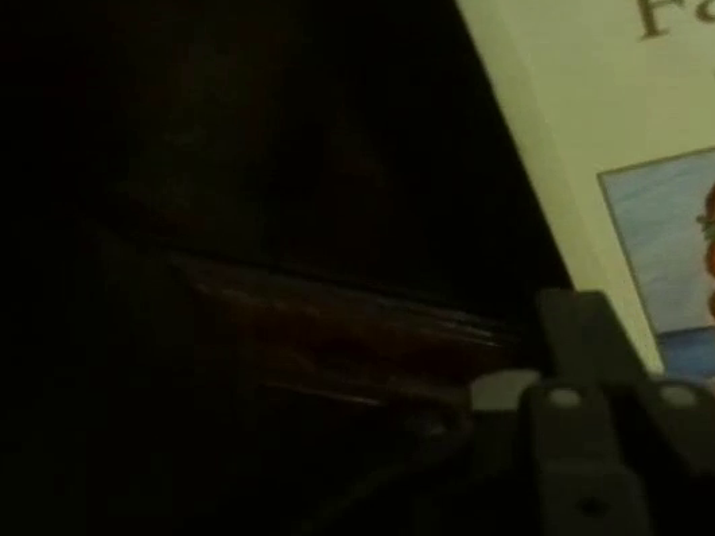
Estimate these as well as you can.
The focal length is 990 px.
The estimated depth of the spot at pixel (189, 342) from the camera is 24.6 centimetres.
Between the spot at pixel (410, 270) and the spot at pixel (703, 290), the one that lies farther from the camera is the spot at pixel (410, 270).
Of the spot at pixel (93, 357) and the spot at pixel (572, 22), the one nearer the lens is the spot at pixel (572, 22).
